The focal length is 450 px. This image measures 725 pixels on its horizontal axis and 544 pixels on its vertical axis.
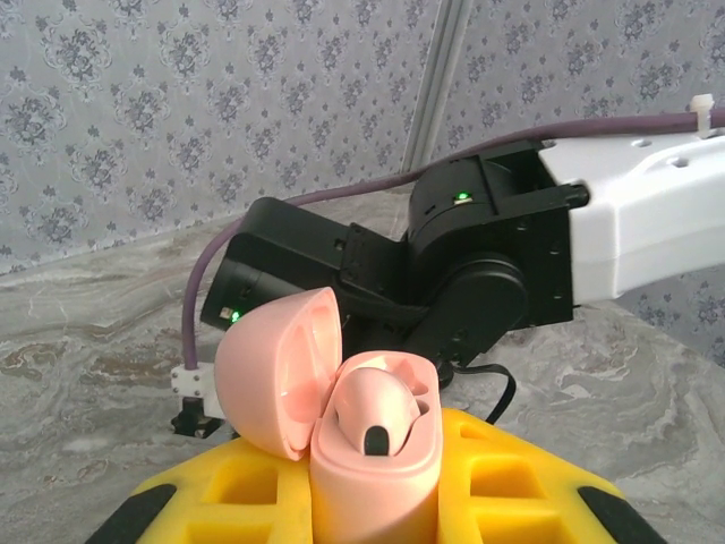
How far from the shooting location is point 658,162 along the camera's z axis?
0.168 meters

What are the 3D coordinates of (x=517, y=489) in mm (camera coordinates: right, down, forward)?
(23, 34, 69)

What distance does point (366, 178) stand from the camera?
89.6 cm

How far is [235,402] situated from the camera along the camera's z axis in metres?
0.065

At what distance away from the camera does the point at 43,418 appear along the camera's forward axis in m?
0.381

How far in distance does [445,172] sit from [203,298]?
1.332 ft

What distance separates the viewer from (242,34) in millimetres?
579

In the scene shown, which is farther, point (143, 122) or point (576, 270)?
point (143, 122)

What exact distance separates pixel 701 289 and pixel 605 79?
34.8cm

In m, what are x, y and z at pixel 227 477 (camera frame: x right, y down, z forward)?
(-0.021, 0.031, 0.067)

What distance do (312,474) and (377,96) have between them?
2.690 ft

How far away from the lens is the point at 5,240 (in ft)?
1.671

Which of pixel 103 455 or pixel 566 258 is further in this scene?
pixel 103 455

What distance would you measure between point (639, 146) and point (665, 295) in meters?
0.641

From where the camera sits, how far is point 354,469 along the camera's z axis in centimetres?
6.1

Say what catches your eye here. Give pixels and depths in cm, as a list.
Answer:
- charging case (375, 459): 6.2 cm

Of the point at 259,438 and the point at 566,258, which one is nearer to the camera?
the point at 259,438

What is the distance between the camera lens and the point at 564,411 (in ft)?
1.616
